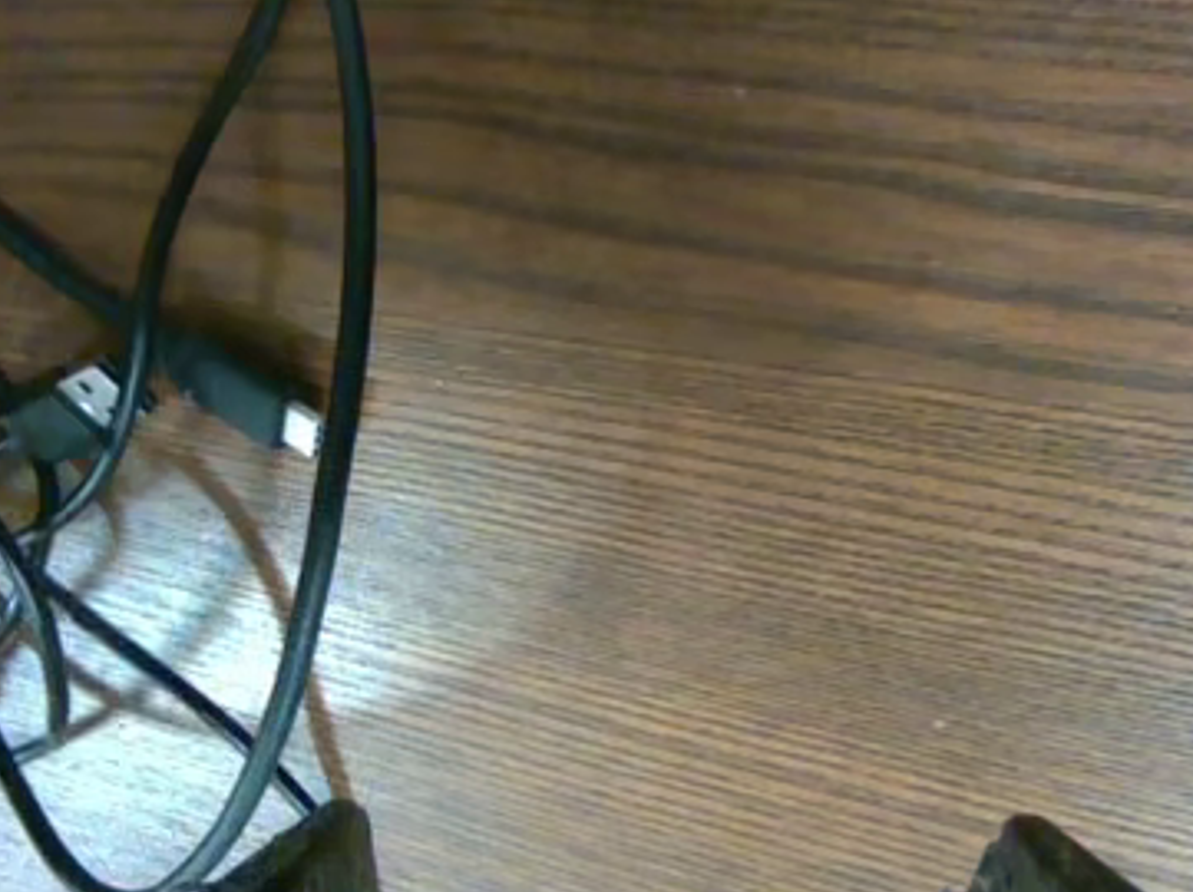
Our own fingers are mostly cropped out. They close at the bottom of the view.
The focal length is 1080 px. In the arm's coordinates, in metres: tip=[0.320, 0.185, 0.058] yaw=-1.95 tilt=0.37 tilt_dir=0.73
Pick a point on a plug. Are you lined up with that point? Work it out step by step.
Plug: at (256, 401)
Spot straight below the gripper: (843, 595)
Offset right in the picture ≈ -0.097 m
Offset up in the picture ≈ 0.023 m
Picture right, in the arm's axes = (cos(yaw), sin(yaw)) = (cos(-1.95), sin(-1.95)) = (-0.370, -0.929)
Picture up, in the arm's axes = (-sin(yaw), cos(yaw)) = (0.929, -0.370)
Move = offset right * picture right + offset up * picture up = -0.097 * (-0.370, -0.929) + 0.023 * (0.929, -0.370) = (0.057, 0.082) m
Goal = tip + move = (0.320, 0.185) + (0.057, 0.082) = (0.377, 0.267) m
Length of the move = sqrt(0.057^2 + 0.082^2) = 0.100 m
Lined up (within 0.02 m)? 0.100 >= 0.02, so no
